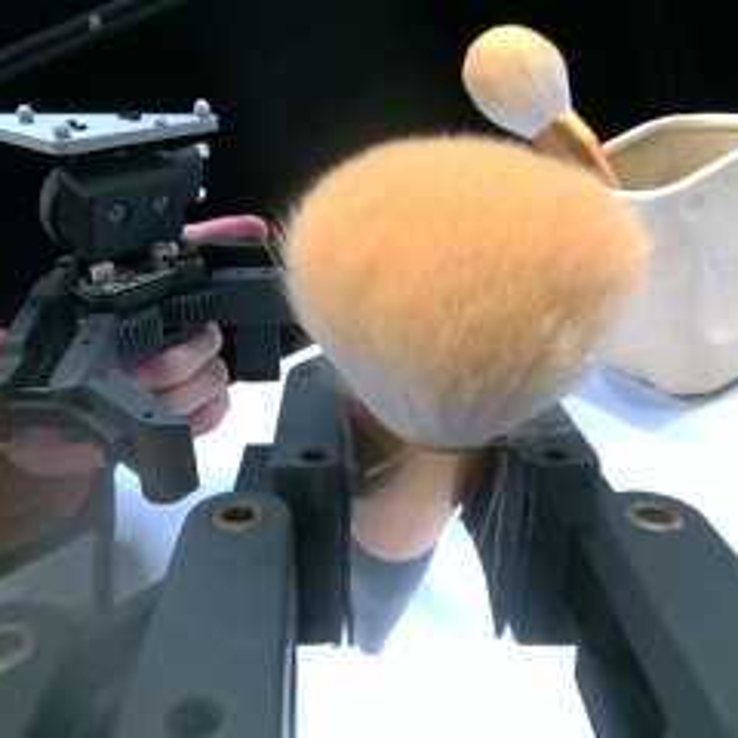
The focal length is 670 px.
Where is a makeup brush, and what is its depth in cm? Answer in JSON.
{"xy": [511, 72], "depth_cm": 29.7}
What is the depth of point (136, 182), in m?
0.236
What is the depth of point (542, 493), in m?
0.073
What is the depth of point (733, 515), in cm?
25.4
